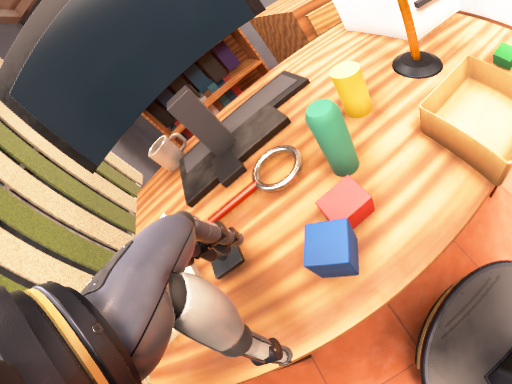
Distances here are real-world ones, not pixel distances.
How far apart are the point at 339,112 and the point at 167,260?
0.812 feet

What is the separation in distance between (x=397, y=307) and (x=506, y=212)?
685mm

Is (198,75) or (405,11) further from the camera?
(198,75)

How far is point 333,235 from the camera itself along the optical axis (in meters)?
0.22

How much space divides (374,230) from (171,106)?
421 mm

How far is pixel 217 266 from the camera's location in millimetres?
360

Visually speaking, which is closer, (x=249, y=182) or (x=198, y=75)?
(x=249, y=182)

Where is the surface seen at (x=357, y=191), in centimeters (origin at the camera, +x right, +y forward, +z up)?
(12.8, 26.4, 0.1)

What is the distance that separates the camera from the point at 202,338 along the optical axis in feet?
0.28

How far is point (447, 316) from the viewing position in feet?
1.37

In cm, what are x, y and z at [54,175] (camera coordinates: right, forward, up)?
(-97.8, 78.2, 8.0)

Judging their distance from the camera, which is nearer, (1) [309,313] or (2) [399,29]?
(1) [309,313]

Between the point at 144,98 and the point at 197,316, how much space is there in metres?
0.43

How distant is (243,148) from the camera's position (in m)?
0.48

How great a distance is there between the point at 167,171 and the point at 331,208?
586mm

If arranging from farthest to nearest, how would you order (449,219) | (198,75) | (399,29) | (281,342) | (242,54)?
(242,54)
(198,75)
(399,29)
(281,342)
(449,219)

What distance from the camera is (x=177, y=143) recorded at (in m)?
1.79

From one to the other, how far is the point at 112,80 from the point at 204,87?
1539 mm

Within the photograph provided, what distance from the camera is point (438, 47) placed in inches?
13.05

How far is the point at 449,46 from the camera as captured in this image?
312mm

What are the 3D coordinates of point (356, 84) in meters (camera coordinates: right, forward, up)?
(0.165, 0.316, 0.177)

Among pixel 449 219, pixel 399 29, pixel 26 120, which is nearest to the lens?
pixel 449 219

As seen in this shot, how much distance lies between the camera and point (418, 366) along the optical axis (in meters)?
0.43
